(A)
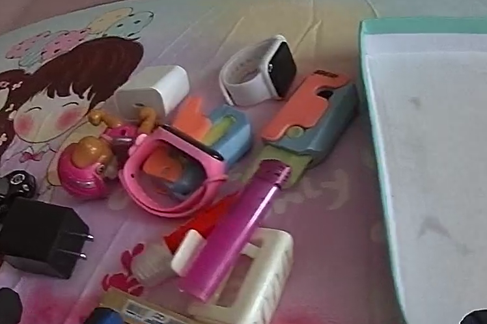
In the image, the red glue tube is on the left.
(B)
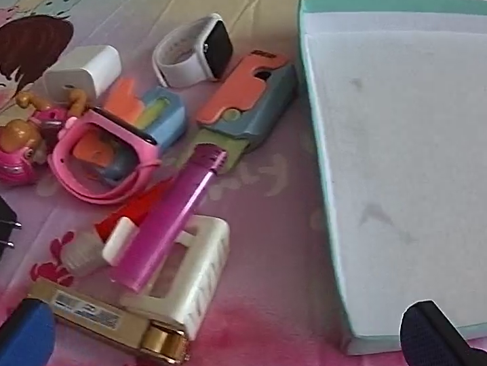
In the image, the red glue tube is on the left.
